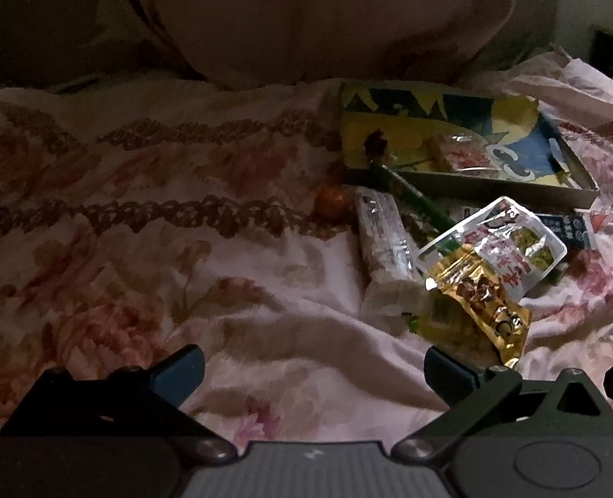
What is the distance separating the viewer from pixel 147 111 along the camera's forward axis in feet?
1.60

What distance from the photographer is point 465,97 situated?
0.51 metres

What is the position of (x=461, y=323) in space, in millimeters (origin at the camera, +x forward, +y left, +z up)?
(247, -122, -57)

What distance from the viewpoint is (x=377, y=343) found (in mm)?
221

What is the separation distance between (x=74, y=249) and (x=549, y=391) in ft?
1.25

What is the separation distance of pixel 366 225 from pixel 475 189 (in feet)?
0.53

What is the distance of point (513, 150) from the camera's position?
445 mm

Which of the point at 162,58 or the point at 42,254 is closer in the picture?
the point at 42,254

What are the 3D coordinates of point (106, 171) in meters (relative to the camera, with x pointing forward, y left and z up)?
(0.394, 0.263, 0.105)

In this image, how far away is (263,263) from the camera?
0.29 meters

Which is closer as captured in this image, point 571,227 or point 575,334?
point 575,334

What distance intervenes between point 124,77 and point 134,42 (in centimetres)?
11.6

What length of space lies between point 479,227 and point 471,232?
0.01 m

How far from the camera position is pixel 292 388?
214mm

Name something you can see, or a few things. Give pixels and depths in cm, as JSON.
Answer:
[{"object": "thin green stick", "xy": [418, 204], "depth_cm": 32.8}, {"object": "long pale wrapped bar", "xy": [385, 244], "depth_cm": 27.7}]

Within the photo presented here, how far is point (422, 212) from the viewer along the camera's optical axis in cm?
32.8

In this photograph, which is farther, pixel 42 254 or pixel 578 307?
pixel 42 254

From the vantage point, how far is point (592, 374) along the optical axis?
0.21 m
